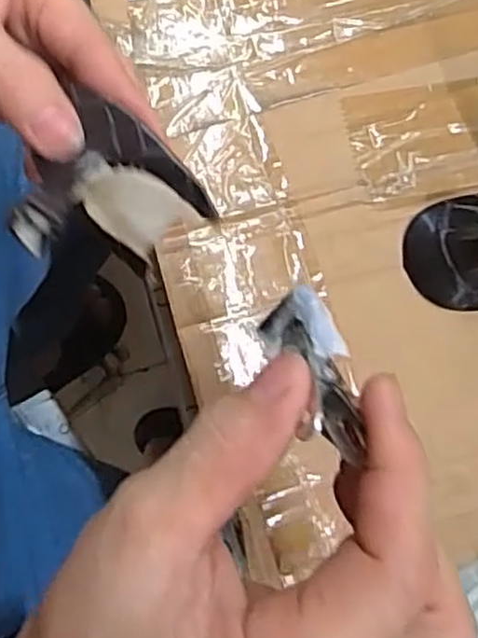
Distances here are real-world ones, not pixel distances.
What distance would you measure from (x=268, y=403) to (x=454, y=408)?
0.158 m

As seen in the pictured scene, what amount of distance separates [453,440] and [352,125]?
142 mm

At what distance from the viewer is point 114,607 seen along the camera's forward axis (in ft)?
0.668

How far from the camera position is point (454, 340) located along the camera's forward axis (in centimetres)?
33.9

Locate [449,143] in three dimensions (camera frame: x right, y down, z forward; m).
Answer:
(0.099, -0.085, 0.339)

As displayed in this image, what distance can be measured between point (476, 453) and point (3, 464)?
26.0 centimetres

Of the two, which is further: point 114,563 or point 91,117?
point 91,117

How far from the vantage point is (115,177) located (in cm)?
23.6

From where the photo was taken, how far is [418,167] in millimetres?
335

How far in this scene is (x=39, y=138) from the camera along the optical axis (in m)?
0.220

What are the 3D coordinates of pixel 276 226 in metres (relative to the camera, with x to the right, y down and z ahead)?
(0.016, -0.043, 0.323)

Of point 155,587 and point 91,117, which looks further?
point 91,117

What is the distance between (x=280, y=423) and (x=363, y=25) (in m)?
0.220

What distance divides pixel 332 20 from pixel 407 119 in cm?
6.0

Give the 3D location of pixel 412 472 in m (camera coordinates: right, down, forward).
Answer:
(0.041, 0.034, 0.196)

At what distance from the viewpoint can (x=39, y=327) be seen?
2.271 feet

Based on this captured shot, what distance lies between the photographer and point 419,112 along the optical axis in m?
0.338

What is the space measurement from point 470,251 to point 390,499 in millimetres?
157

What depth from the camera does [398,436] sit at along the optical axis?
20.0 centimetres

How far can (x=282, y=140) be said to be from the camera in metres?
0.326
